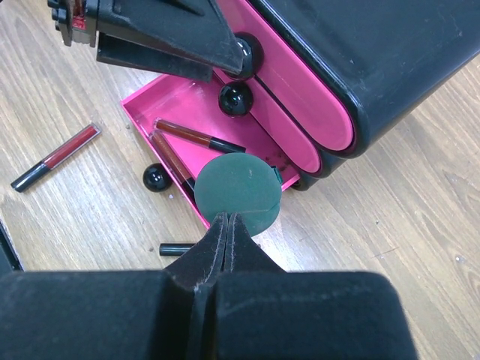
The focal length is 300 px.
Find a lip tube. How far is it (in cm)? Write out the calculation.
Pixel: (55, 157)
Opposite edges: (14, 189), (98, 126)
Span in pixels = sqrt((98 - 14)**2 + (189 - 126)**2) = 105 px
Real span ~ 10.4 cm
Distance = focal length * real span / span in pixels = 300 * 10.4 / 105 = 29.7 cm
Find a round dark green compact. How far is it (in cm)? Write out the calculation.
Pixel: (237, 183)
Opposite edges: (197, 177), (279, 204)
Span in pixels = sqrt((279 - 197)**2 + (204 - 177)**2) = 86 px
Real span ~ 4.3 cm
Distance = focal length * real span / span in pixels = 300 * 4.3 / 86 = 15.0 cm
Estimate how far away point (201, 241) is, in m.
0.106
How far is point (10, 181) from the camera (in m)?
0.312
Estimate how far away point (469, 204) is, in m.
0.348
